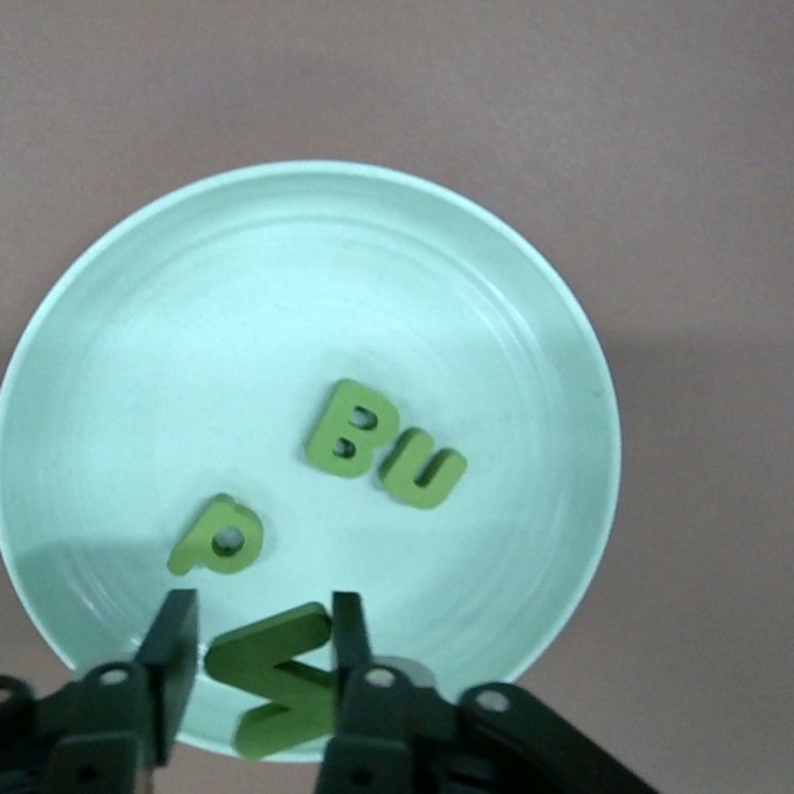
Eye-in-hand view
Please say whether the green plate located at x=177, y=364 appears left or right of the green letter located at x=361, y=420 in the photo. left
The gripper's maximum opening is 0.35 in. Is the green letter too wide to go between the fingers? yes
